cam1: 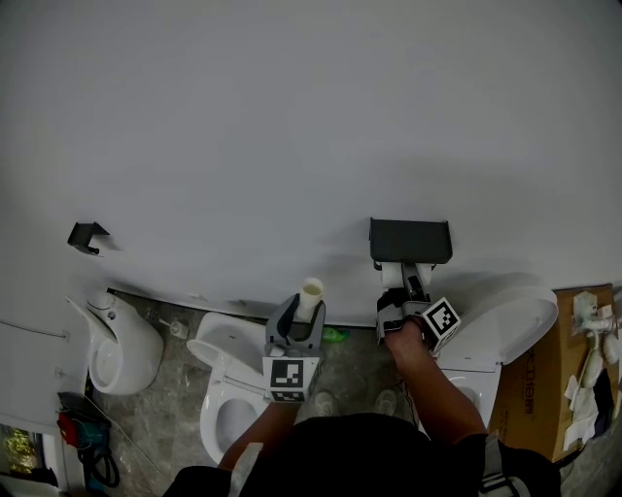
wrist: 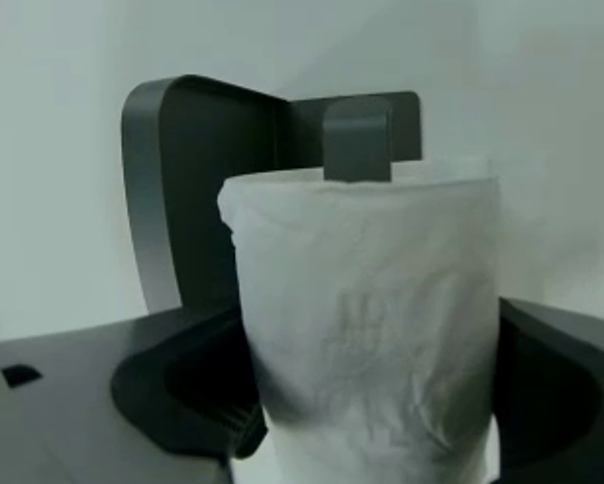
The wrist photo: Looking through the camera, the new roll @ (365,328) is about 7 centimeters away.
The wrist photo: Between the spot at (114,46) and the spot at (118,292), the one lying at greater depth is the spot at (118,292).
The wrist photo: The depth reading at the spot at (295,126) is 17 centimeters.
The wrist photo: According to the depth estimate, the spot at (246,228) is 7 centimeters from the camera.
